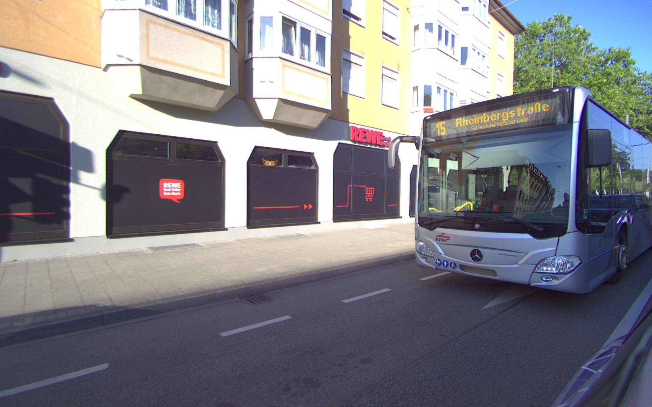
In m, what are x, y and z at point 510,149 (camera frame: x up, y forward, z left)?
(0.71, 5.01, -2.80)

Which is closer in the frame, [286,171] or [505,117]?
[505,117]

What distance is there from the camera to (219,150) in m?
9.67

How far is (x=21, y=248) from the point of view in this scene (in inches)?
267

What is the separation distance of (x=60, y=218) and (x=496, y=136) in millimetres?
8644

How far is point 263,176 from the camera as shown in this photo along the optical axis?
10643mm

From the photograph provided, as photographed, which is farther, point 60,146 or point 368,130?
point 368,130

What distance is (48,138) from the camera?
710 centimetres

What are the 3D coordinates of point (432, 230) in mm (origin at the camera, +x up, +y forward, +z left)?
(-495, 5686, -1869)

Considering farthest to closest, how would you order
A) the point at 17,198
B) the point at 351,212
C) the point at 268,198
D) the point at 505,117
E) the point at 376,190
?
1. the point at 376,190
2. the point at 351,212
3. the point at 268,198
4. the point at 17,198
5. the point at 505,117

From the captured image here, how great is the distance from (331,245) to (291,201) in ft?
9.87

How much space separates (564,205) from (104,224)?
29.0 feet

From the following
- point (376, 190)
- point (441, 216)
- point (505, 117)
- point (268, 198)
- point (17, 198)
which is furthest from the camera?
point (376, 190)

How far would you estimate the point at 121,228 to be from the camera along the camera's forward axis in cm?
803

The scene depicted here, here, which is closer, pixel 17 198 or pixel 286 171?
pixel 17 198

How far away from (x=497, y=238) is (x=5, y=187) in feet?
29.5

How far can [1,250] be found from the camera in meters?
6.61

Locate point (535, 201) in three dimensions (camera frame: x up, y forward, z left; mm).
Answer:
(-32, 4616, -2930)

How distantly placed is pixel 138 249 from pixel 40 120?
3247 millimetres

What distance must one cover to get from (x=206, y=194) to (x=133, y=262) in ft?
10.1

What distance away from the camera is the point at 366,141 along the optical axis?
13.8 metres

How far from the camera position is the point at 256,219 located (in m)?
10.5

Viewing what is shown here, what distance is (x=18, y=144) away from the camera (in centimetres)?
678
